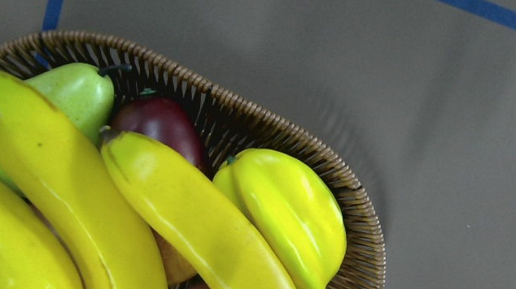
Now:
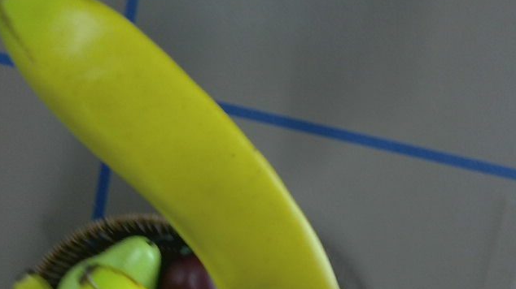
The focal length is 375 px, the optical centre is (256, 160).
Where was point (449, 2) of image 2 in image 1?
out of view
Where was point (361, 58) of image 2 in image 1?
out of view
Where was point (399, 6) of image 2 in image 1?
out of view
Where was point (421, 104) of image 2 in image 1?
out of view
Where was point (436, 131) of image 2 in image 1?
out of view
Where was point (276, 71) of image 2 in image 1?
out of view
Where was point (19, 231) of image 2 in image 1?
out of view
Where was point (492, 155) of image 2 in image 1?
out of view
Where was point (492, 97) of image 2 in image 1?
out of view
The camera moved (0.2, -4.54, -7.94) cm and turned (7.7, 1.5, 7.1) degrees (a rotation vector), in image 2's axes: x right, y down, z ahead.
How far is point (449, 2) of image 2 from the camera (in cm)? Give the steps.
In image 1: out of view, so can't triangulate
Depth by eye ~ 32.4 cm
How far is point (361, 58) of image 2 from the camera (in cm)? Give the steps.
In image 1: out of view, so can't triangulate
Depth by eye ~ 32.9 cm
